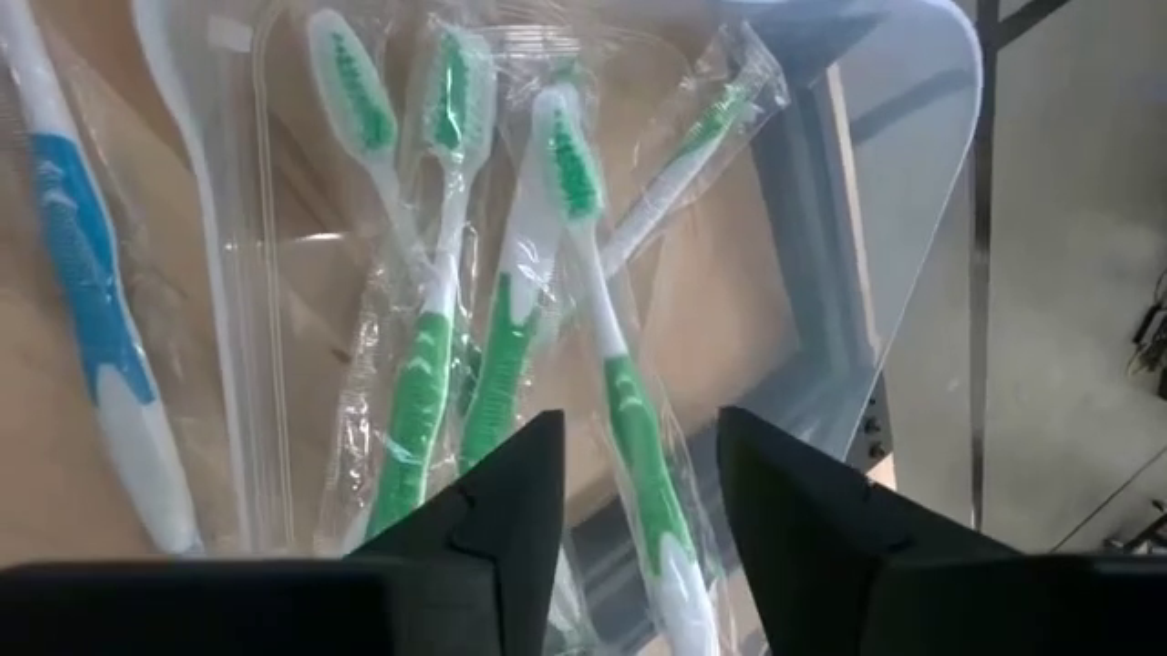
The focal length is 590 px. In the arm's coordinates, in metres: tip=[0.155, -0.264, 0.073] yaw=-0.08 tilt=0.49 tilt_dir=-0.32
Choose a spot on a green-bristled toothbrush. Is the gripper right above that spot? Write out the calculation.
Green-bristled toothbrush: pixel (351, 90)
Where the gripper would land: (555, 330)
Offset right in the picture ≈ -0.035 m
Offset up in the picture ≈ 0.054 m
Picture right, in the arm's axes = (cos(yaw), sin(yaw)) = (cos(-0.08), sin(-0.08)) = (0.997, -0.080)
Picture up, in the arm's axes = (-sin(yaw), cos(yaw)) = (0.080, 0.997)
Move = offset right * picture right + offset up * picture up = -0.035 * (0.997, -0.080) + 0.054 * (0.080, 0.997) = (-0.031, 0.057) m
New position = tip + move = (0.155, -0.264) + (-0.031, 0.057) = (0.124, -0.207) m
Length of the move = sqrt((-0.031)^2 + 0.057^2) = 0.065 m
Lined up (within 0.02 m)? 0.065 >= 0.02, so no
